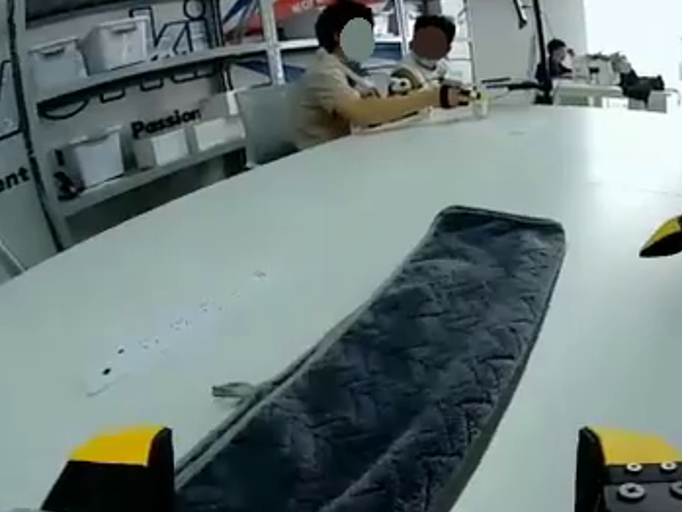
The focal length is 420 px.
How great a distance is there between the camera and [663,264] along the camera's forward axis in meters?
0.35

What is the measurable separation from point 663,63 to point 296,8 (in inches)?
182.34

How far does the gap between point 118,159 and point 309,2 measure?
2.40 m

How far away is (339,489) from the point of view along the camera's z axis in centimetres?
20.6

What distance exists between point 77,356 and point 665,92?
11.676 ft

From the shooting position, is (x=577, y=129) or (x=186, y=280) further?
(x=577, y=129)

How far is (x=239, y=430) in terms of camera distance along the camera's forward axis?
0.26 metres

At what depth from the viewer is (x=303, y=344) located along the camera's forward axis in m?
0.36

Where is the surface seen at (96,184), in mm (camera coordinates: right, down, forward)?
(-1317, -363, 1908)

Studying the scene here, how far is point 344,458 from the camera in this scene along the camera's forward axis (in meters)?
0.23

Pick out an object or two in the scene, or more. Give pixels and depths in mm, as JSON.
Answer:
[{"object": "white table", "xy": [638, 342], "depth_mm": 268}, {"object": "long dark grey towel", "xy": [364, 417], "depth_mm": 258}]

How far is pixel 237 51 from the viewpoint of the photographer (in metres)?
2.20

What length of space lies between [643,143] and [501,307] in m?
0.88

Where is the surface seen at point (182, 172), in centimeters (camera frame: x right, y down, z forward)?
(-105.6, -53.5, 255.6)

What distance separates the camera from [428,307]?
35.1 centimetres

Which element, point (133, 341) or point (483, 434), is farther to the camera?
point (133, 341)

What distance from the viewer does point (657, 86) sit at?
7.481ft

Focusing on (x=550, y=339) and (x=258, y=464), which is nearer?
(x=258, y=464)
